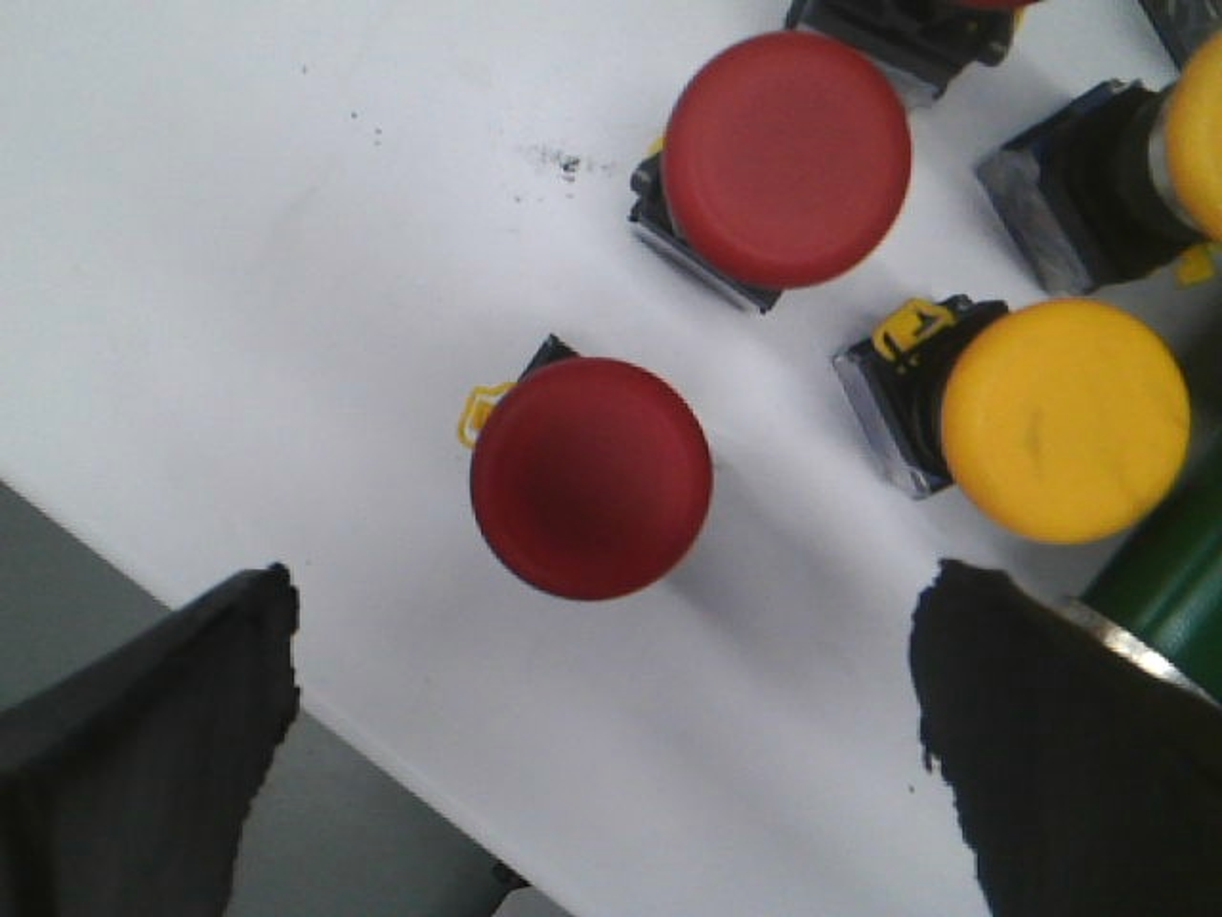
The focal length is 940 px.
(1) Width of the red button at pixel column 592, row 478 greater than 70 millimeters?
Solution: no
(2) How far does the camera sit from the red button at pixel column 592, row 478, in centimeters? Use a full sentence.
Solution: Relative to the camera, the red button at pixel column 592, row 478 sits at a depth of 14.7 centimeters.
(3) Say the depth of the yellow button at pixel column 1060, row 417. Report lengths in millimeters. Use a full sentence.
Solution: The yellow button at pixel column 1060, row 417 has a depth from the camera of 147 millimeters.
